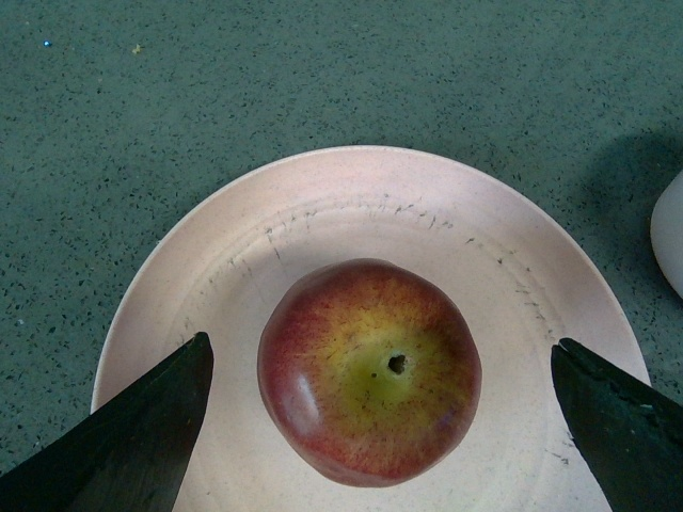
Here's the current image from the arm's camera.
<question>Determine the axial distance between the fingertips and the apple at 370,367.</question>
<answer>Around 0.6 in to go.</answer>
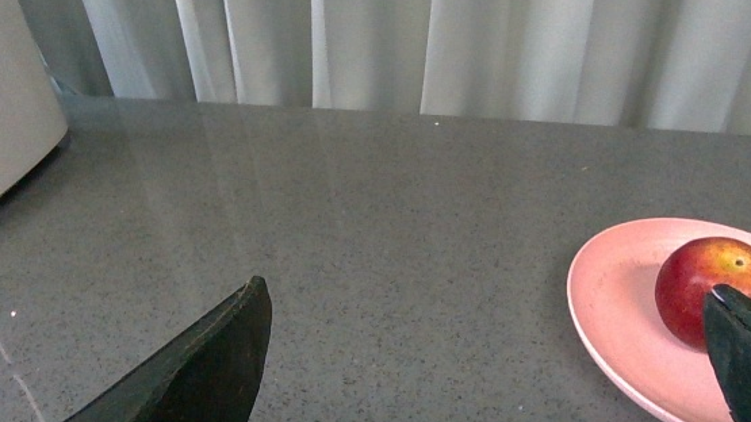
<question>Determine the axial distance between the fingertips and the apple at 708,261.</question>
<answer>Around 8.3 in to go.</answer>
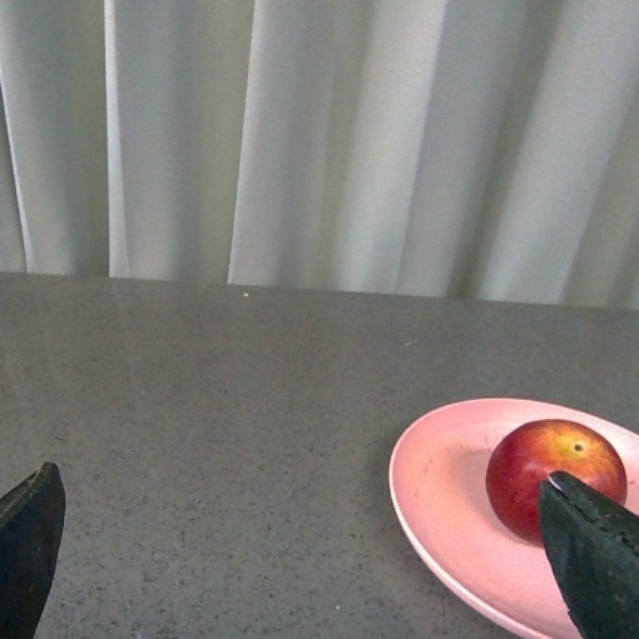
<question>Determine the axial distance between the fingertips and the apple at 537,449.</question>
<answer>Around 8.3 in to go.</answer>
